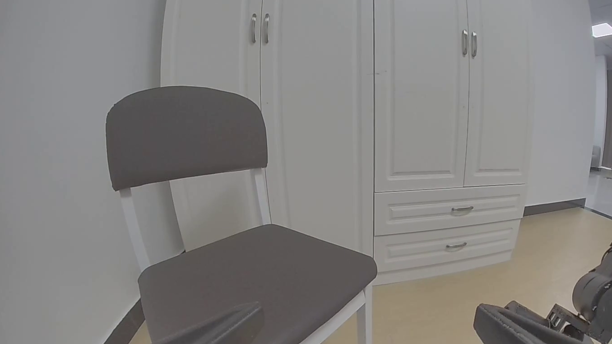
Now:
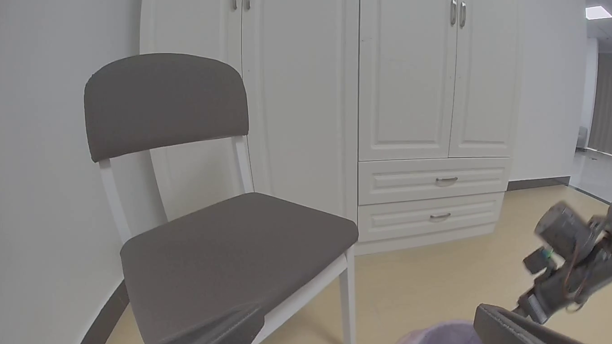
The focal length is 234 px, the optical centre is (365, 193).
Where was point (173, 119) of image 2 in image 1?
[194, 151]
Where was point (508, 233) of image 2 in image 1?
[525, 260]
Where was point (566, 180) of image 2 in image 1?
[581, 202]
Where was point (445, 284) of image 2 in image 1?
[462, 315]
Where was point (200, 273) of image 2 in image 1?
[220, 308]
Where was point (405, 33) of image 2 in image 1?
[419, 65]
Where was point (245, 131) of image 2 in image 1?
[264, 164]
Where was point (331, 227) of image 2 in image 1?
[349, 263]
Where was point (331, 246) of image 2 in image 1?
[351, 283]
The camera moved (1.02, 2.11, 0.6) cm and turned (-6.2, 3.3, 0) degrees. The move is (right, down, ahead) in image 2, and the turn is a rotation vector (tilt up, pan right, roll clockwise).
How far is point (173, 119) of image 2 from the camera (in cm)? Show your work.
Same point in image 1: (194, 151)
Lens distortion: too large to triangulate
Estimated depth ≈ 40.4 cm
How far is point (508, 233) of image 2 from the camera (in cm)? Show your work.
Same point in image 1: (525, 260)
Lens distortion: too large to triangulate
Estimated depth ≈ 122.3 cm
